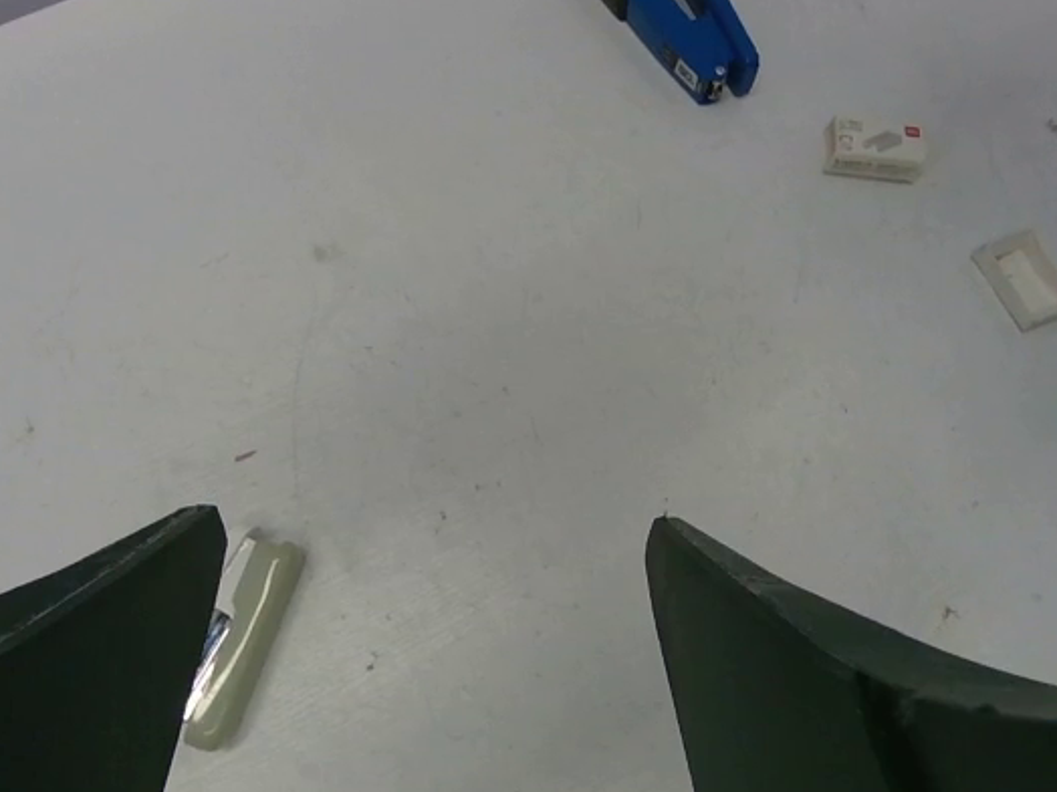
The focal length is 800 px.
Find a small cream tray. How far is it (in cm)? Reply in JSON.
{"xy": [1027, 279], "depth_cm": 44.7}
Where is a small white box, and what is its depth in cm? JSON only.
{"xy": [876, 148], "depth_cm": 45.7}
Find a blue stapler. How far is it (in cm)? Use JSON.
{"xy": [694, 31], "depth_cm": 47.3}
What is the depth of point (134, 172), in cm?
48.5
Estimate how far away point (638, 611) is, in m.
0.402
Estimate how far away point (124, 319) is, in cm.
45.7
